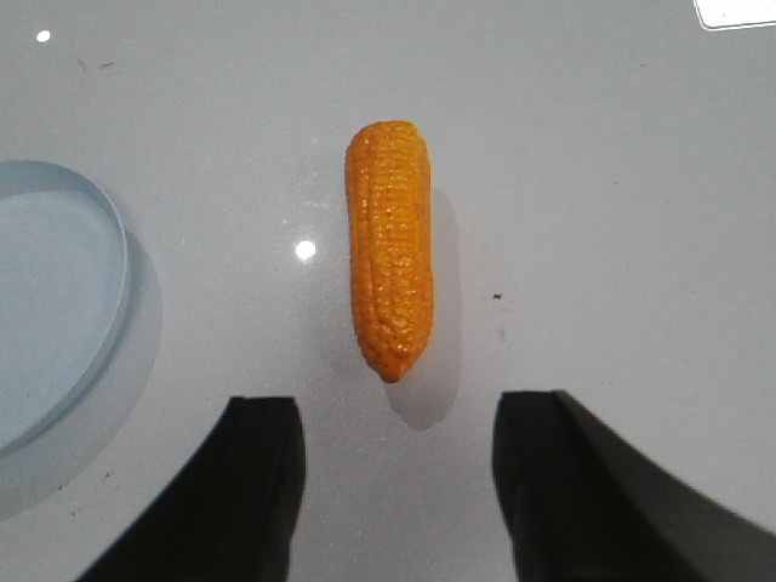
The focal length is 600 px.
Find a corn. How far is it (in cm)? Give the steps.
Pixel: (386, 160)
Opposite edges: (386, 122), (394, 381)
Size in the image = sqrt((394 - 386)^2 + (381 - 122)^2) = 259 px
Actual size ≈ 13.2 cm
Distance from the camera = focal length * actual size / size in the image = 600 * 13.2 / 259 = 30.6 cm
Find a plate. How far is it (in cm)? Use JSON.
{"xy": [63, 237], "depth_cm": 35.4}
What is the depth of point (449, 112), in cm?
36.1
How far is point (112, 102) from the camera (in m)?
0.400
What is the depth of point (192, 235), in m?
0.343
